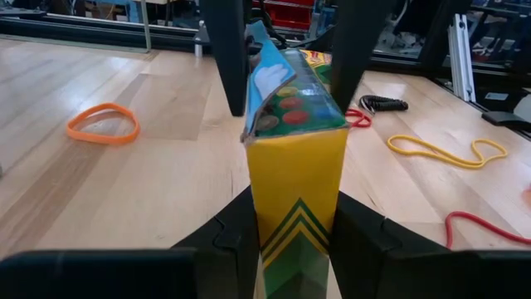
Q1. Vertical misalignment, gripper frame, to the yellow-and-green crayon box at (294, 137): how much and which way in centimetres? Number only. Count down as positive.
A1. -3.6

